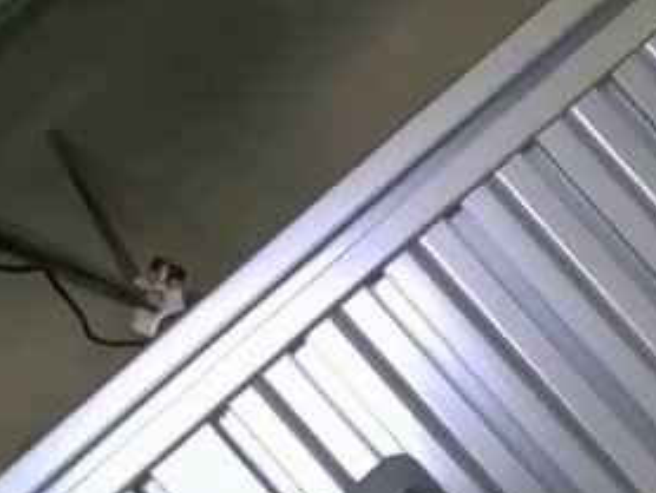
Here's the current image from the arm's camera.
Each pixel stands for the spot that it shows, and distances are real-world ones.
Q: distance between the spot at 383,206 and the spot at 499,449? -> Roughly 105 millimetres.
Can you tell if the spot at 383,206 is closer to the camera than the spot at 86,86? -> Yes.
If you measured straight from the spot at 86,86 to the spot at 411,362 with a ruler, what would you get? -> Roughly 1072 millimetres.
How far does the spot at 640,286 sit from the spot at 326,373? -> Roughly 127 millimetres.
